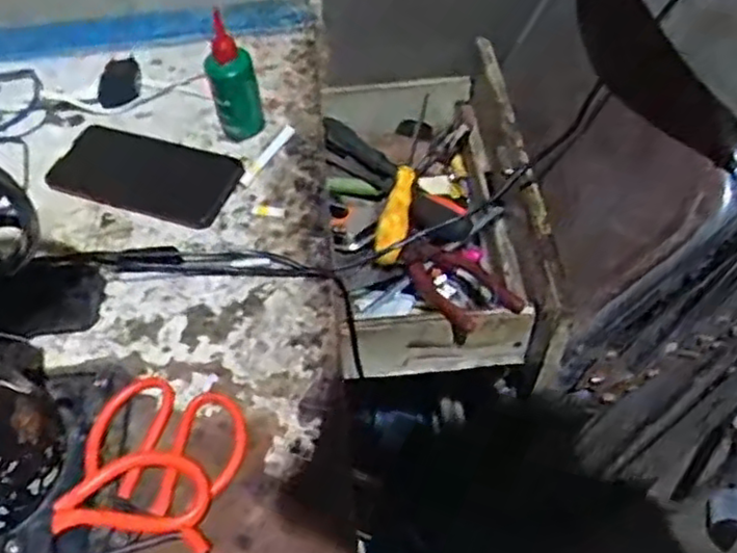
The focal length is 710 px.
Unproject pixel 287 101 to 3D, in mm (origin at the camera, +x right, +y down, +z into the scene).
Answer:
(-78, -168, 683)

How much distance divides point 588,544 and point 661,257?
669 mm

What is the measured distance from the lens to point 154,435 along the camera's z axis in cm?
48.2

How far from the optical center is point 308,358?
1.678 feet

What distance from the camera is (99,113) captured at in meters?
0.669

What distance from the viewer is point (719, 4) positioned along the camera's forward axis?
507 millimetres

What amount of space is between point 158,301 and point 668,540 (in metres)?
0.915

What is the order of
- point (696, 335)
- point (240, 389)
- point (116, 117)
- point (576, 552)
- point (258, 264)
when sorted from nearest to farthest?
point (240, 389) < point (258, 264) < point (116, 117) < point (696, 335) < point (576, 552)

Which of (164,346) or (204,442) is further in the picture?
(164,346)

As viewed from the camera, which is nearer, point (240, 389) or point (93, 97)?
point (240, 389)

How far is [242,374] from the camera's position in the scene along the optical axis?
506 mm

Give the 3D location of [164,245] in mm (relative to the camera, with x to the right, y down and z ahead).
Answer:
(-167, -25, 584)

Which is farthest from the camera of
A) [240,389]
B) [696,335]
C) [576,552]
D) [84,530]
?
[576,552]

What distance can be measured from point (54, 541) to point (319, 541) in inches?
6.45

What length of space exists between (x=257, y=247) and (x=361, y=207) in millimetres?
171

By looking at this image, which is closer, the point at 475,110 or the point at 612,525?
the point at 475,110

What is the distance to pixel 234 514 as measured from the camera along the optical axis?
44.7cm

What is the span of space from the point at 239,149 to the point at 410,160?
9.20 inches

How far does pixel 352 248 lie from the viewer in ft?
2.305

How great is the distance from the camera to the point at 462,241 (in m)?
0.694

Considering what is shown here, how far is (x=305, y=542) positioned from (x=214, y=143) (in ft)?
1.212

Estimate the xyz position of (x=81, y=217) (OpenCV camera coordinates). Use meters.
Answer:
(-0.244, -0.050, 0.605)

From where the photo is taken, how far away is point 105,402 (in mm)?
505
